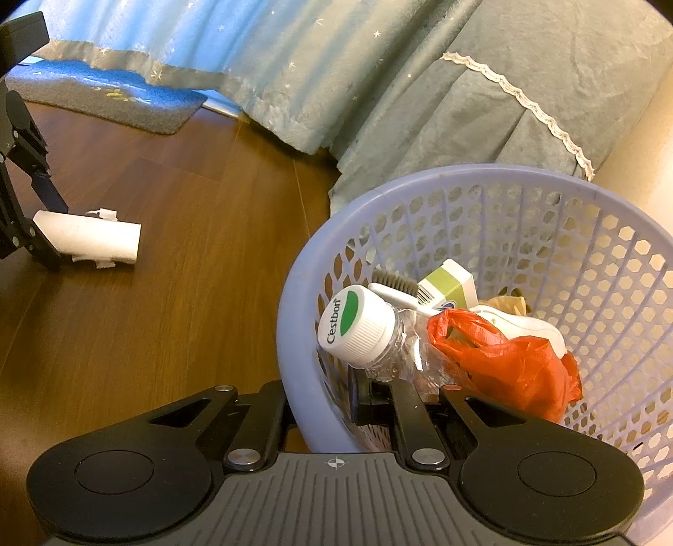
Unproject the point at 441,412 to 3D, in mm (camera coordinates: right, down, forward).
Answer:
(39, 25, 96)

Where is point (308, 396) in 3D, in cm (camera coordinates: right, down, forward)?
(-0.1, 2.0, 10.2)

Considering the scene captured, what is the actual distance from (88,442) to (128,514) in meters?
0.03

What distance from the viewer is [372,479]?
0.06 m

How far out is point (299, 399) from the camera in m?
0.10

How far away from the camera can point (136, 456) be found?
63mm

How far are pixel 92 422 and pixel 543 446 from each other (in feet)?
0.77

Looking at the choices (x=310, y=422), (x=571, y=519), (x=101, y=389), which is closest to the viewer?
(x=571, y=519)

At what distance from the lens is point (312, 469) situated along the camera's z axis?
0.213ft

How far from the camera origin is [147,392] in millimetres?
222

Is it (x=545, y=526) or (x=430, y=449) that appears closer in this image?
(x=545, y=526)

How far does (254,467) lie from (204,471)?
10 millimetres

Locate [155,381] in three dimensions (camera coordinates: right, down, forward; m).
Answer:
(-0.116, 0.039, 0.231)

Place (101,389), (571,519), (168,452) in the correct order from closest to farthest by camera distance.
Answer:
(571,519)
(168,452)
(101,389)

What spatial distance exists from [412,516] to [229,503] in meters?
0.03

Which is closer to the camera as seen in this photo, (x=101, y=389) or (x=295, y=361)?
(x=295, y=361)

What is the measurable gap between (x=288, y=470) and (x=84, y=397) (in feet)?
0.65

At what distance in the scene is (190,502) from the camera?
5.2 centimetres

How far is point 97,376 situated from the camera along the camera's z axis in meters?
0.21

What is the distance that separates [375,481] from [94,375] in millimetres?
222

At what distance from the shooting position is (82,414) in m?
0.18

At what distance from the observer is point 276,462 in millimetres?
68

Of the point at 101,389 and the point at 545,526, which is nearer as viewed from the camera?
the point at 545,526
